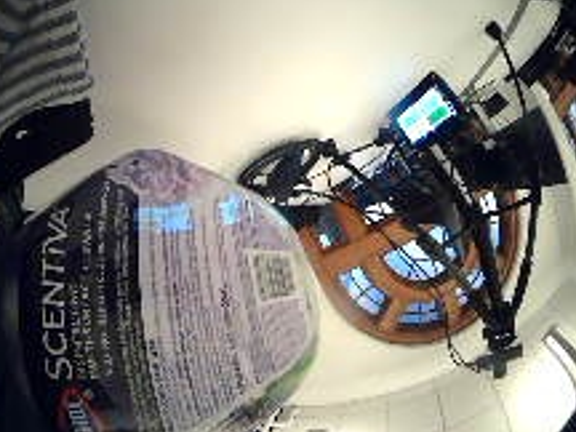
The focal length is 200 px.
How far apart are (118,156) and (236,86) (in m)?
0.110

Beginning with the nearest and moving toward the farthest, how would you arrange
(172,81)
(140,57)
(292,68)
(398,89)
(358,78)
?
(140,57)
(172,81)
(292,68)
(358,78)
(398,89)

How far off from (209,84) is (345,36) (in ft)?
0.413

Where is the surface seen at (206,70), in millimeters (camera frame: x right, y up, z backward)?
(-52, 97, -108)

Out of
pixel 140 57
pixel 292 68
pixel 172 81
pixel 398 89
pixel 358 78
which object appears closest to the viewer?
pixel 140 57

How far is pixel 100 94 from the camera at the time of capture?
0.072 metres

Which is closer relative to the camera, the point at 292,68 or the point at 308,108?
the point at 292,68

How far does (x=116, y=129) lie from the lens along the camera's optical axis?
0.101 metres

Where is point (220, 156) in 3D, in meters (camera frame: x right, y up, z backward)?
(-0.078, 0.070, -0.218)

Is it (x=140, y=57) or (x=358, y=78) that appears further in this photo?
(x=358, y=78)

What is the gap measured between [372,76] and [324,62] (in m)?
0.105

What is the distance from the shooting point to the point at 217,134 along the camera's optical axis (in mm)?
180

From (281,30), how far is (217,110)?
0.081 meters

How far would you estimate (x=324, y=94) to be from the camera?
8.36 inches

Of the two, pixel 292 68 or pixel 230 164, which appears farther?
pixel 230 164

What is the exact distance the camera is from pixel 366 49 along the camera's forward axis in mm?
162

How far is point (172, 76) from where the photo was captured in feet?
0.313

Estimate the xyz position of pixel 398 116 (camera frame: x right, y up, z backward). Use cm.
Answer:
(22.9, 20.0, -35.5)

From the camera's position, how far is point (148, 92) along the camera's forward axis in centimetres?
9.4

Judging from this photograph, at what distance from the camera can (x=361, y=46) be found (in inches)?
6.12

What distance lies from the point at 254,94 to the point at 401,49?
20.1 cm

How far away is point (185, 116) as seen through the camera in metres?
0.134

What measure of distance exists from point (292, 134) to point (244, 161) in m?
0.077
